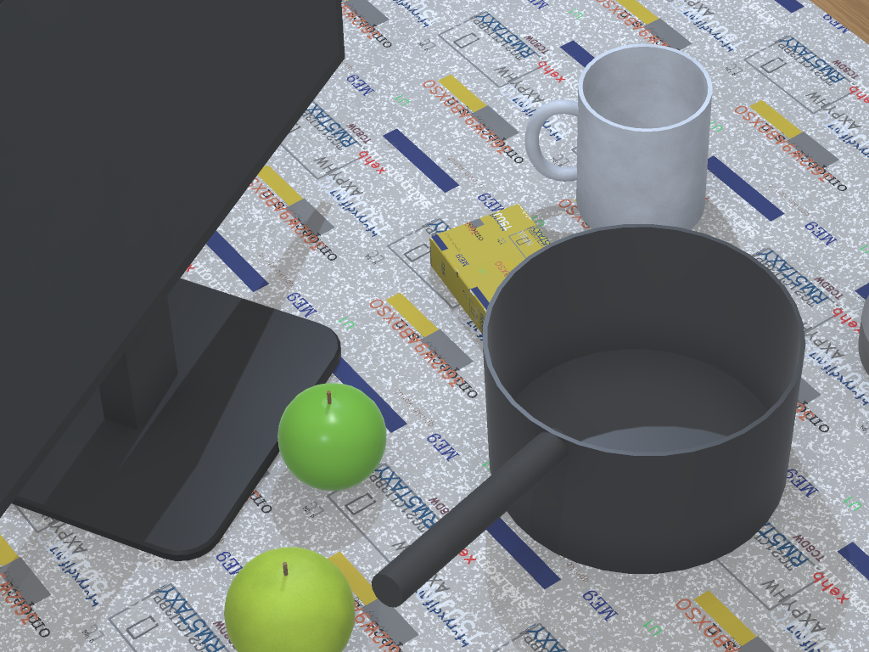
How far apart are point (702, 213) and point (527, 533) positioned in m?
0.318

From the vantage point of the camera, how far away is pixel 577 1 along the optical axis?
6.807 feet

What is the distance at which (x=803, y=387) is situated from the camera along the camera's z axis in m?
1.786

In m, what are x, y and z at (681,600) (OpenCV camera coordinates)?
(0.153, 0.170, 1.664)

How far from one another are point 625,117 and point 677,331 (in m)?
0.199

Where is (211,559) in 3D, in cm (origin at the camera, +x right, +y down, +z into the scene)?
(-14.1, 14.8, 169.6)

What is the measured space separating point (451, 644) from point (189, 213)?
0.322 meters

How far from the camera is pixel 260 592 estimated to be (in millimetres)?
1588

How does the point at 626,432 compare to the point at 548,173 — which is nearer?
the point at 626,432

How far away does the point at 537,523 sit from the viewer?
1.685m

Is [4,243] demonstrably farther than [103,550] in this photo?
No

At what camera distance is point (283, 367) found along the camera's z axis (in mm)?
1798

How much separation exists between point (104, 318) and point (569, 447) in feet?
0.967

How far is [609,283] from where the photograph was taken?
1764 millimetres

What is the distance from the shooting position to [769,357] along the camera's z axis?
5.704ft

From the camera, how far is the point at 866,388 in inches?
70.25
